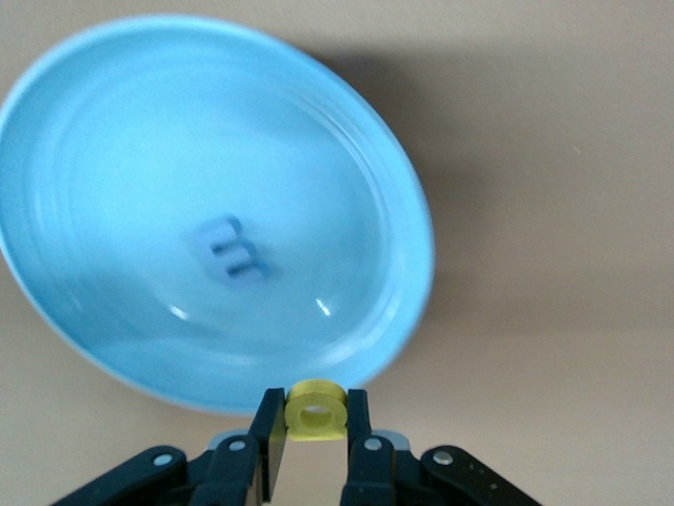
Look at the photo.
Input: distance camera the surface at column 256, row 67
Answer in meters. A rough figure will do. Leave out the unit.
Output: 0.16
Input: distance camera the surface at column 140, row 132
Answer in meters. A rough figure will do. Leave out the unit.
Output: 0.18
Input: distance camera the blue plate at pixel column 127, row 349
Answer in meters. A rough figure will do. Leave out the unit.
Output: 0.23
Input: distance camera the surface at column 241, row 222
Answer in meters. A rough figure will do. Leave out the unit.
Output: 0.20
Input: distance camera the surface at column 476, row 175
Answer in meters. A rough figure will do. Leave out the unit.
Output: 0.19
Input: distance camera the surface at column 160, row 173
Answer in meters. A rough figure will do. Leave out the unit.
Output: 0.19
